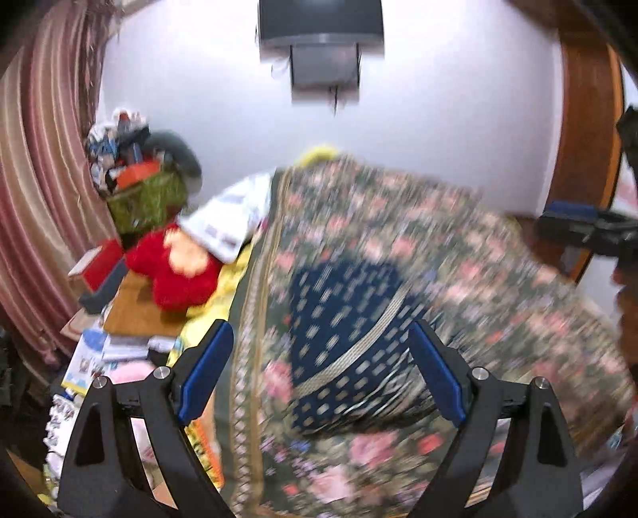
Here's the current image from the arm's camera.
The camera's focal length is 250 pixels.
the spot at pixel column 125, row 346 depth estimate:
45.4 cm
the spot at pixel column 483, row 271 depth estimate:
41.2 cm
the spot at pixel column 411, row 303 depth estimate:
30.2 cm
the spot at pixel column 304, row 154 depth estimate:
152.5 cm
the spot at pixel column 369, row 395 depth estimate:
21.7 cm
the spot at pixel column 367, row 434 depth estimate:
23.6 cm
